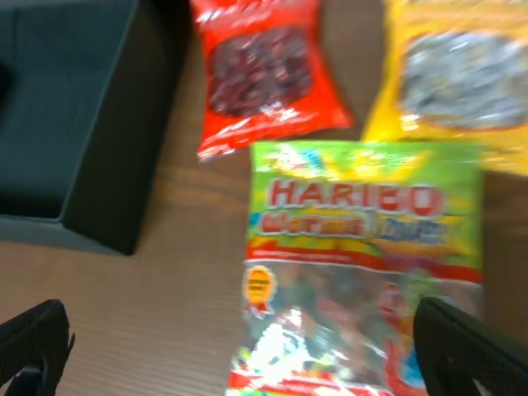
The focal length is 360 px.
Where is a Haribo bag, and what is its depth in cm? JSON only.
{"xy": [364, 219], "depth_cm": 22.2}
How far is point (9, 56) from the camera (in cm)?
34.2
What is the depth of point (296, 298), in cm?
21.1
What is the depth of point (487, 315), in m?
0.202
